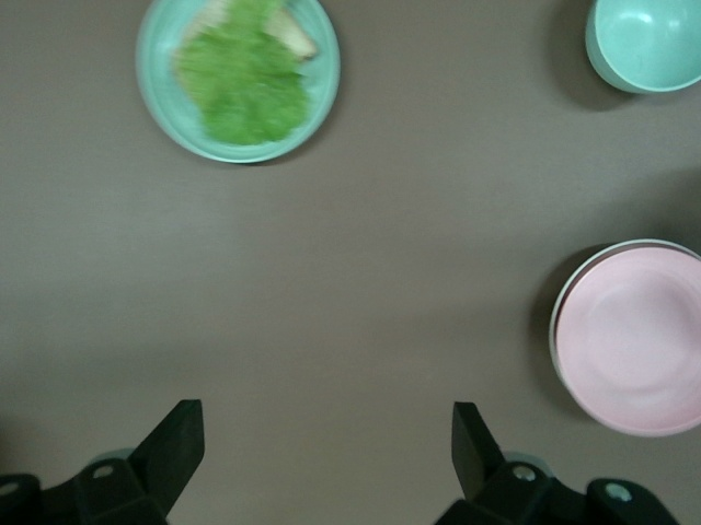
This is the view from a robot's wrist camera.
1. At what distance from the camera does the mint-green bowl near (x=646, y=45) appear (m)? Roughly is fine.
0.44 meters
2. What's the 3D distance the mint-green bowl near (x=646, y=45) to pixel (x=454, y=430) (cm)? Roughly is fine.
49 centimeters
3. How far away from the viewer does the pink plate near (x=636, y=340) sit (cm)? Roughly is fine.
47 centimeters
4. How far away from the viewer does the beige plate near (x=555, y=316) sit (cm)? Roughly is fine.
45 centimeters
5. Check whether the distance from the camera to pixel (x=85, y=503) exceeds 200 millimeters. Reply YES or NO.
NO
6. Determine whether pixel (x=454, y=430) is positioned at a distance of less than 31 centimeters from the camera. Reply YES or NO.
YES
